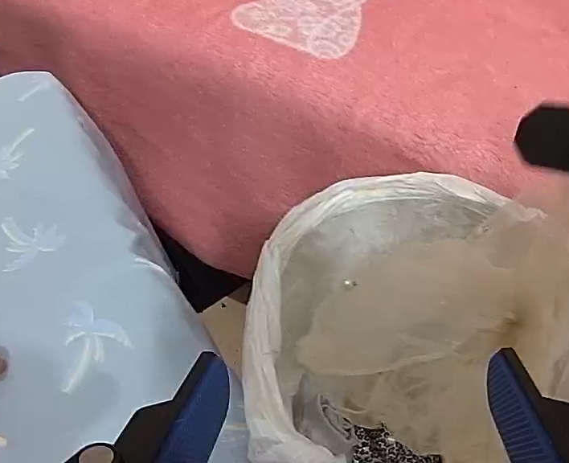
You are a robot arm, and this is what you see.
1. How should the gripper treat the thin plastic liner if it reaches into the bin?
Move gently and avoid snagging the thin plastic, since it could tear or pull loose.
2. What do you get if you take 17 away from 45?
28
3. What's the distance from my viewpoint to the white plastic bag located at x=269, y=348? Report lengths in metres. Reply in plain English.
Depth: 0.231m.
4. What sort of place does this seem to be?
It looks like an indoor spot beside something draped in soft pink fabric, perhaps a bed.
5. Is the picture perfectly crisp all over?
No, it is a bit soft.
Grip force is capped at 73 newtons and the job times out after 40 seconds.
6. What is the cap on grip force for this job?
The grip force is capped at 73 newtons.
